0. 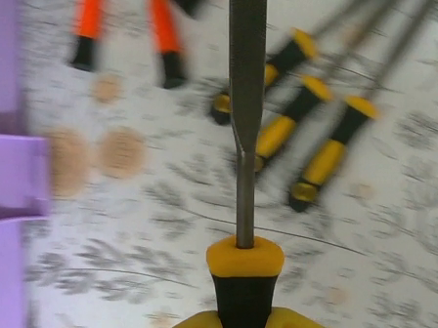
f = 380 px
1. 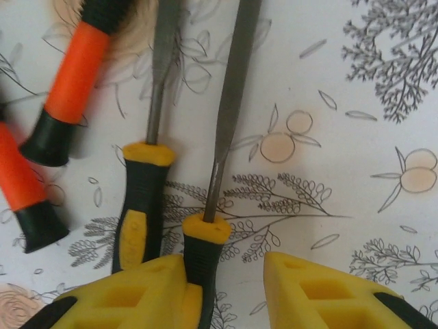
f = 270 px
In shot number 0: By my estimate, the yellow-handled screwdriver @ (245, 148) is 7.7 cm from the camera.
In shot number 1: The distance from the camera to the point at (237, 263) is 10.3 cm.
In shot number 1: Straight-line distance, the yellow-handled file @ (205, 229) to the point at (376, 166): 6.2 cm.
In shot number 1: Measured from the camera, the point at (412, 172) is 8.8 cm away.
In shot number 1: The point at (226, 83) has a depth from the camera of 8.9 cm.
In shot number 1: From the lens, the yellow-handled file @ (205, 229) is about 9.1 cm away.
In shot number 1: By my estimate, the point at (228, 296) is 10.6 cm from the camera.
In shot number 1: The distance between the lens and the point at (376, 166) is 8.9 cm.
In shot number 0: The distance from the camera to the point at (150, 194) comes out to 21.5 cm.
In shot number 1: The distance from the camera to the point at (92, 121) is 9.9 cm.
